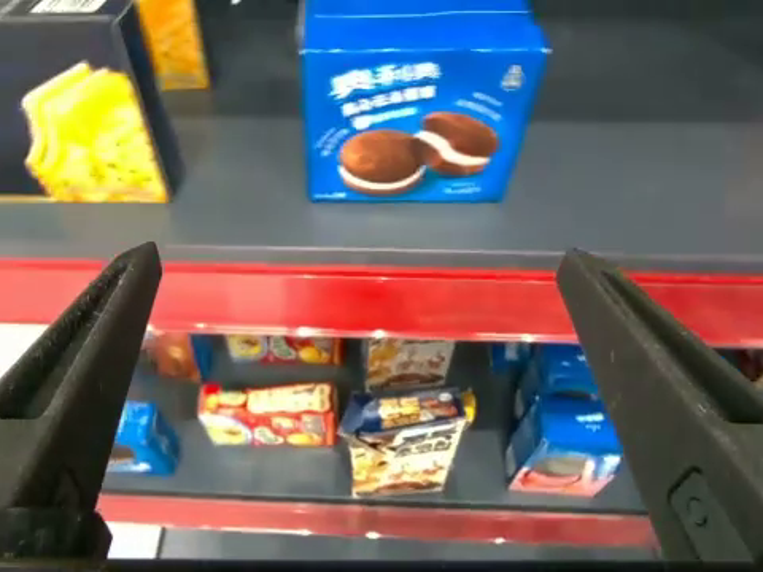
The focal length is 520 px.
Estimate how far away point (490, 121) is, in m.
0.252
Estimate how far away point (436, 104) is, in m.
0.246
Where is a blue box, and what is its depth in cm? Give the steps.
Pixel: (422, 69)
Opposite edges: (304, 100), (531, 100)
Size in the image = 531 - 304 = 227 px
Real size ~ 10.6 cm
Distance from the camera = focal length * real size / size in the image = 520 * 10.6 / 227 = 24.3 cm
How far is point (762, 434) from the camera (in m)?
0.074
